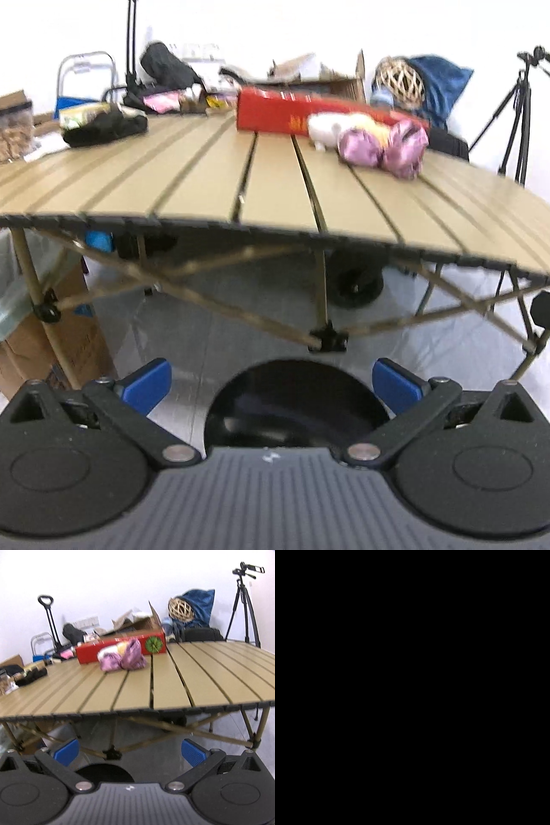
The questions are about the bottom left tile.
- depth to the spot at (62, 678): 46 cm
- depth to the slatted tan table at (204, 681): 28 cm
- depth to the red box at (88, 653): 56 cm
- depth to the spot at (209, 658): 41 cm
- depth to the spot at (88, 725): 108 cm
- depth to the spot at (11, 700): 38 cm
